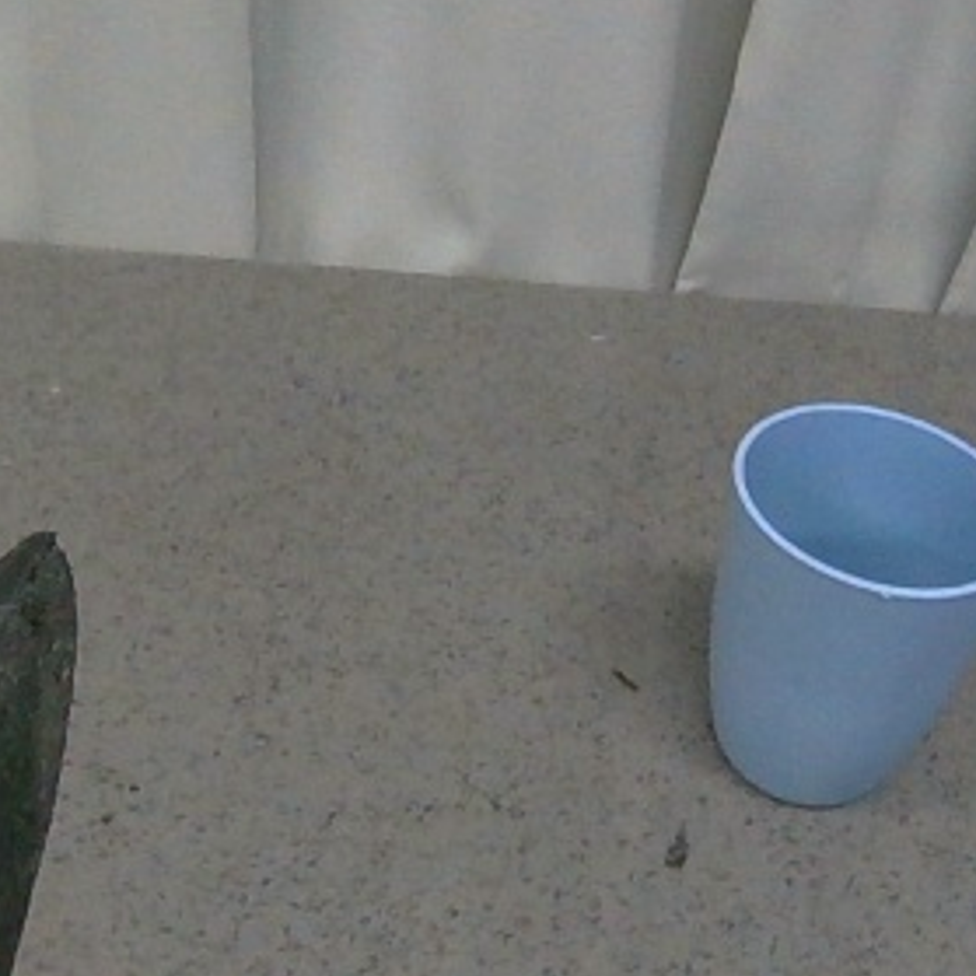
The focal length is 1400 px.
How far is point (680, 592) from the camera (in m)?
0.493
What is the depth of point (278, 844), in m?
0.395
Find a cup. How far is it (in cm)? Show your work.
Pixel: (879, 536)
Opposite edges: (837, 802), (895, 415)
Size in the image = √((895 − 837)² + (802 − 415)²) = 391 px
Real size ≈ 11.5 cm
Distance from the camera = focal length × real size ÷ size in the image = 1400 × 11.5 ÷ 391 = 41.2 cm
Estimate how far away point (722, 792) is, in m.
0.422
